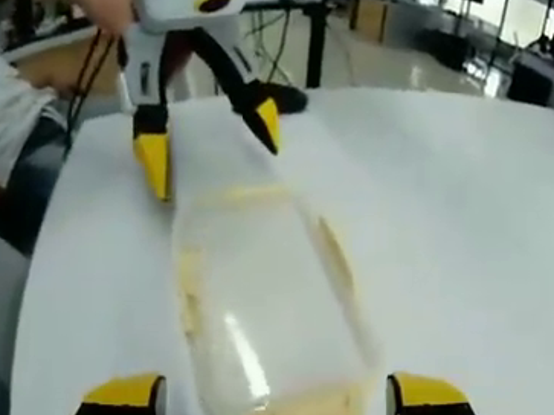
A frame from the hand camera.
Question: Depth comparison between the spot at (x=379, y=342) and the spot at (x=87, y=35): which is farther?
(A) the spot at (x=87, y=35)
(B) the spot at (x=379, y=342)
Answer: A

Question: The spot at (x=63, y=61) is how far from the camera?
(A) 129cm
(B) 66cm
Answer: A

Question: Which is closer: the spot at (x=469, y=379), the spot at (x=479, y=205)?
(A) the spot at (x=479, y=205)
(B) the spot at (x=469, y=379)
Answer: B

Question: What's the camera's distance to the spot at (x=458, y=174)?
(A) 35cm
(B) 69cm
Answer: A

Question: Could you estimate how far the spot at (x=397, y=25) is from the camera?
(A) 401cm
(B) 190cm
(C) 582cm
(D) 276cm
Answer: A

